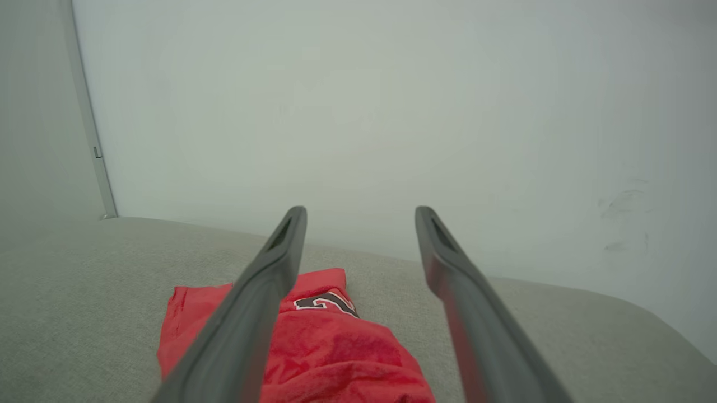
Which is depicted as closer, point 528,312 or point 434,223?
point 434,223

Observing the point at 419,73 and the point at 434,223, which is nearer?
the point at 434,223

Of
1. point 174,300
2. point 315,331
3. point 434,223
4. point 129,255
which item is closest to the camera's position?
point 434,223

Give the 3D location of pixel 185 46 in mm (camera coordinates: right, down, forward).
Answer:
(-431, -383, 670)

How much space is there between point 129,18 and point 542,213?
3.691ft

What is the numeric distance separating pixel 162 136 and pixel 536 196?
96.9 centimetres

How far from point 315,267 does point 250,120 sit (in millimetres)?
441

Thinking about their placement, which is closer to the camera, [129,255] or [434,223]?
[434,223]

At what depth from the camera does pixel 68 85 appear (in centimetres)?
72.9

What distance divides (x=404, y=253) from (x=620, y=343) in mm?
417

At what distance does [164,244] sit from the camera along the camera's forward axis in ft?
1.59

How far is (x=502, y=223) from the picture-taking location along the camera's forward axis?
605 mm

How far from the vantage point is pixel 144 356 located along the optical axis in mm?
265

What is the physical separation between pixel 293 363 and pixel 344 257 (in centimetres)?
26.7

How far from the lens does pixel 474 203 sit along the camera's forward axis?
0.61m

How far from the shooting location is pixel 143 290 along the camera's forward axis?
356mm

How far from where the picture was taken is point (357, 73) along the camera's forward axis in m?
0.59

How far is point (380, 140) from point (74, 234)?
0.65 meters

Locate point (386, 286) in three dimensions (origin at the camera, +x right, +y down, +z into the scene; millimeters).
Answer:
(44, 129, 402)

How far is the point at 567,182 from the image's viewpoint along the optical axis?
0.55 metres

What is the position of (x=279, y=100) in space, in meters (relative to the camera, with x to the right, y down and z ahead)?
(-0.185, -0.234, 0.650)

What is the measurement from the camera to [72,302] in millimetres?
325

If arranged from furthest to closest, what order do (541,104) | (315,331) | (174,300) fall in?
(541,104), (174,300), (315,331)
